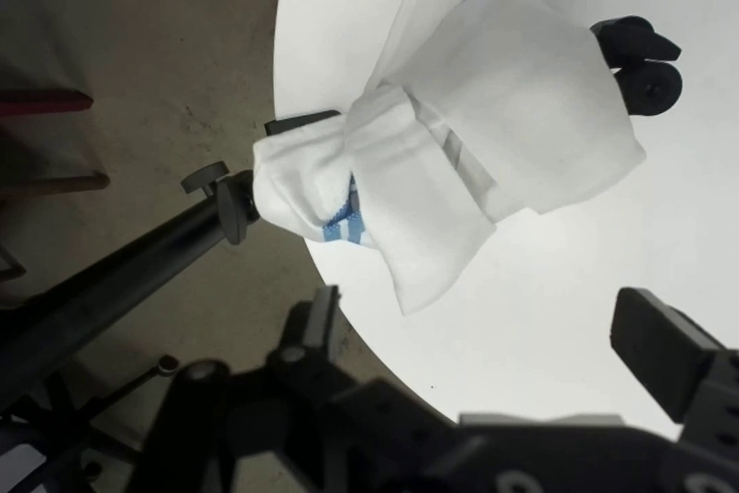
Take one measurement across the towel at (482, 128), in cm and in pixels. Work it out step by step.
Physical span ≈ 16.8 cm
Endpoints: (313, 239), (600, 52)
Span in pixels = √((600 - 313)² + (239 - 52)²) = 343 px
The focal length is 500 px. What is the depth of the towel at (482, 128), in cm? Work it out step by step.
Depth = focal length · physical span / span in pixels = 500 · 16.8 / 343 = 24.5 cm
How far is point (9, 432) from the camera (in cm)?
135.8
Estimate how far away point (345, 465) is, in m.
0.10
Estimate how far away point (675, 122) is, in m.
0.47
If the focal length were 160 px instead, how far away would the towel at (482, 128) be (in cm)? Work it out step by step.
Depth = focal length · physical span / span in pixels = 160 · 16.8 / 343 = 7.8 cm
